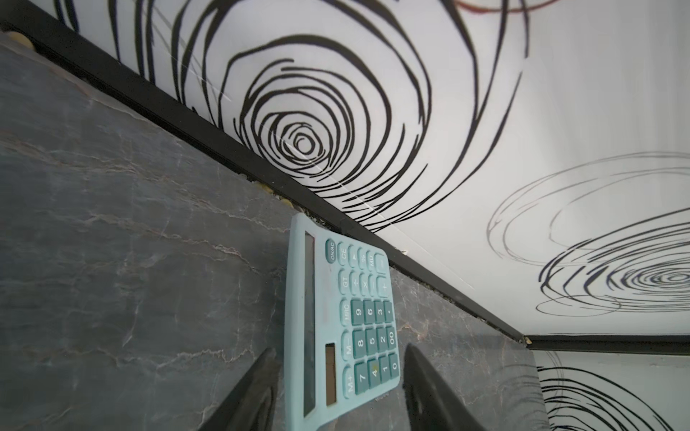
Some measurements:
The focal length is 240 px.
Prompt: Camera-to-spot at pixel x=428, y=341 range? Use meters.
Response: 0.293 m

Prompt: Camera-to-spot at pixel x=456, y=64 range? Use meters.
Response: 0.157 m

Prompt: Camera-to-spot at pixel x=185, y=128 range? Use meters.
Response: 0.179 m

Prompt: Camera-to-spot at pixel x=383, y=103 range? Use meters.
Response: 0.183 m

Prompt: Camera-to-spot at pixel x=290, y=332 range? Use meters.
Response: 0.131 m

